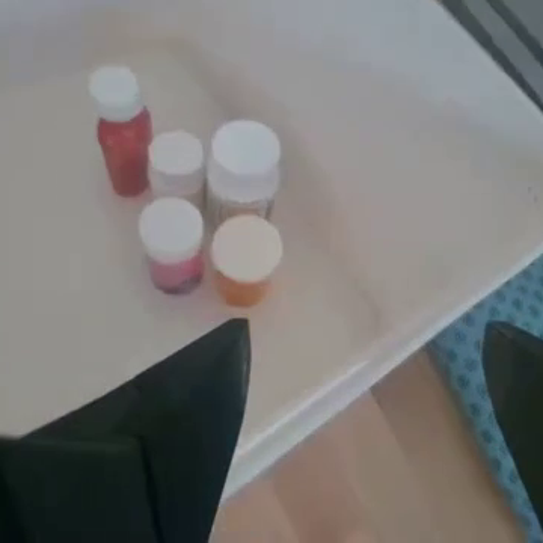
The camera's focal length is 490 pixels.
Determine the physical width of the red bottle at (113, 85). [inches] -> 1.3 inches
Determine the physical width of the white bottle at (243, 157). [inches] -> 1.9 inches
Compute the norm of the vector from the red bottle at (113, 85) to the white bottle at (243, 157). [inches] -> 3.5 inches
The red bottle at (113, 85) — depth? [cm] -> 29.6 centimetres
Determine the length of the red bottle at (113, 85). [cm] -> 8.9 centimetres
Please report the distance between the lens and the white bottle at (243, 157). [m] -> 0.309 metres
